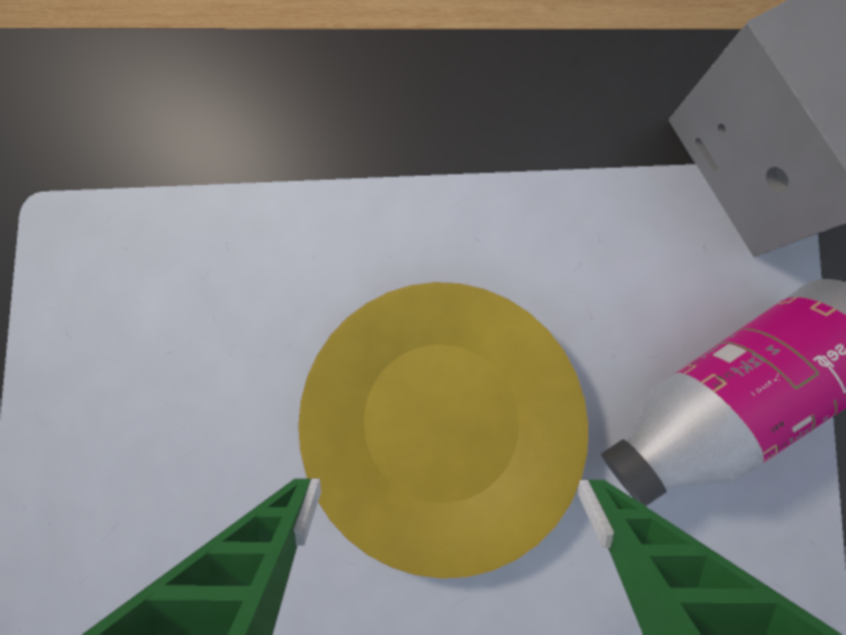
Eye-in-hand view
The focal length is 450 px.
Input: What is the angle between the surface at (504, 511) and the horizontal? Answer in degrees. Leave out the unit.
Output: 21
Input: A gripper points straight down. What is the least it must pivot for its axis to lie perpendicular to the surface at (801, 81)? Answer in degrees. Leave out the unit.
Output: 0
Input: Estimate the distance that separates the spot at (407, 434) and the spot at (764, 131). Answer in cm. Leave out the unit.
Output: 23.0
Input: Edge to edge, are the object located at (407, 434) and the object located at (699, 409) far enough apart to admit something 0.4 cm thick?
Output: yes
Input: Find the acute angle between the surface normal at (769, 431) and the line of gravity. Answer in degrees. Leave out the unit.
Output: 19
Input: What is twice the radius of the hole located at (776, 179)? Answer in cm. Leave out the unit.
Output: 1.3
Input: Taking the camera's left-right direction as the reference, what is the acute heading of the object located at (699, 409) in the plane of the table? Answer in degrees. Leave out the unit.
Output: 35
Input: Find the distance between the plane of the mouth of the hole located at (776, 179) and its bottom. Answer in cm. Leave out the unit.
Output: 0.5
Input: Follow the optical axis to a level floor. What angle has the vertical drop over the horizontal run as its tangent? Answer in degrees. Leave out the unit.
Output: 82
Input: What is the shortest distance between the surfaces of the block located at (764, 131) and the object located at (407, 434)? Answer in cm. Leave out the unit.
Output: 11.9
